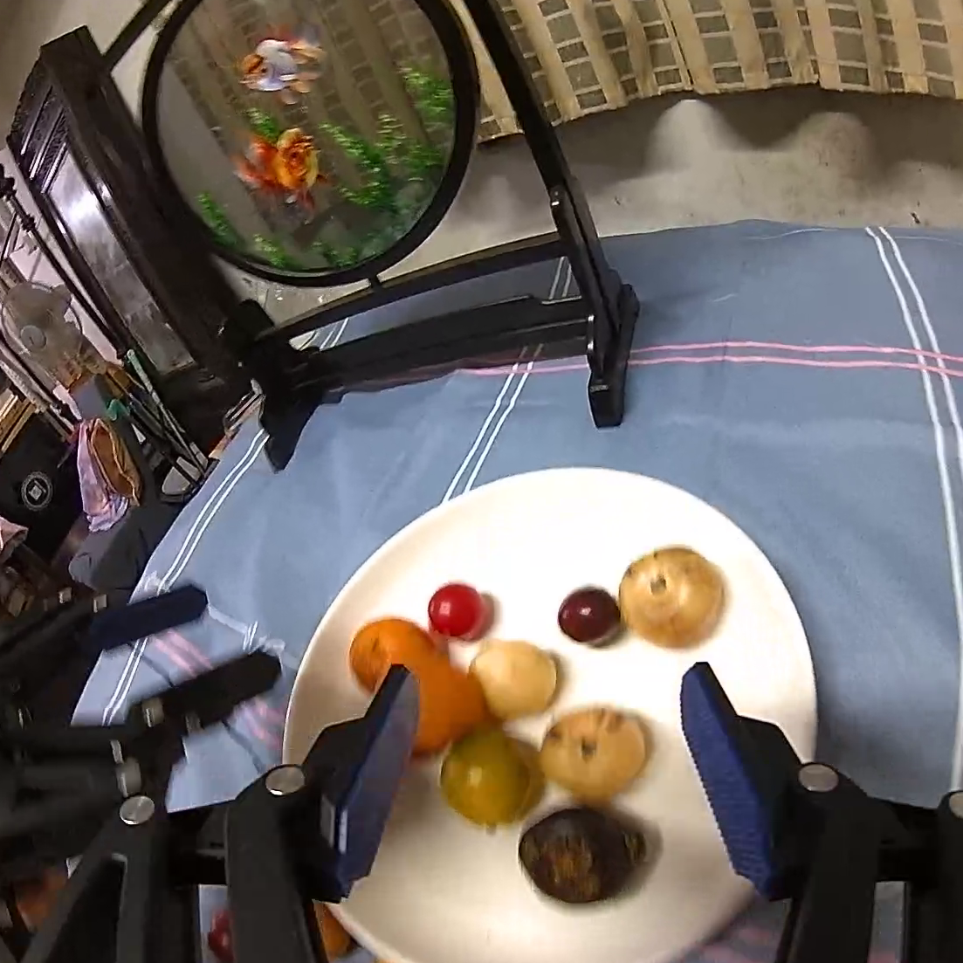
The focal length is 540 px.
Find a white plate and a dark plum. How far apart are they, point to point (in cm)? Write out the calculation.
White plate: pixel (735, 536), depth: about 22.8 cm
Dark plum: pixel (588, 615), depth: about 23.6 cm
Gap across the image: about 7.4 cm
Depth gap = 23.6 - 22.8 = 0.8 cm
Straight-line distance = sqrt(gap across the image^2 + depth gap^2) = sqrt(7.4^2 + 0.8^2) = 7.4 cm
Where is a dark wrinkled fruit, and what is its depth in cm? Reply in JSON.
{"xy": [582, 855], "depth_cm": 17.4}
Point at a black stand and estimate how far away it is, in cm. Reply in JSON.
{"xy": [316, 134], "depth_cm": 26.8}
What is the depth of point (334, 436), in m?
0.464
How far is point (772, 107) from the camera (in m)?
0.607
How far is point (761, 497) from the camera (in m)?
0.267
